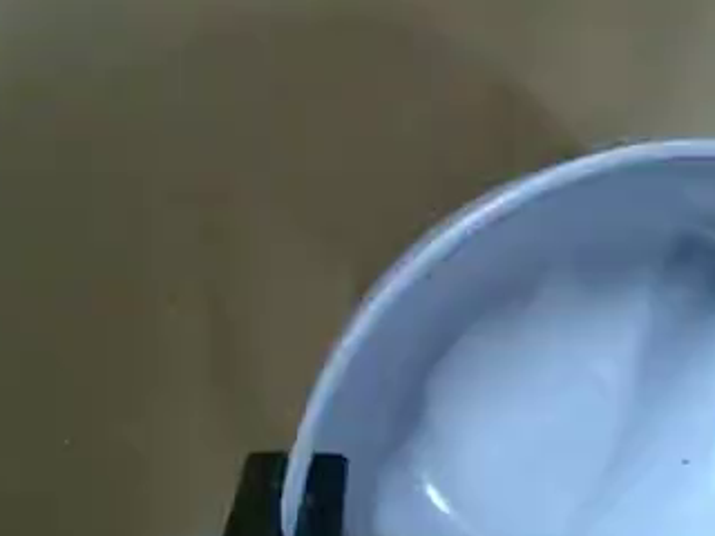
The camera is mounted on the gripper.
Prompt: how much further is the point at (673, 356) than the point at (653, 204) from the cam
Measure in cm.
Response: 2.5

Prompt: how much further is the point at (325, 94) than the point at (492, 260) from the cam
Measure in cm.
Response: 2.5

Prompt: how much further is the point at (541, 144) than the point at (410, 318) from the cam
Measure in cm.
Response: 3.6

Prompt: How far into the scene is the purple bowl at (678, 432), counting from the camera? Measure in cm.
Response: 18.7

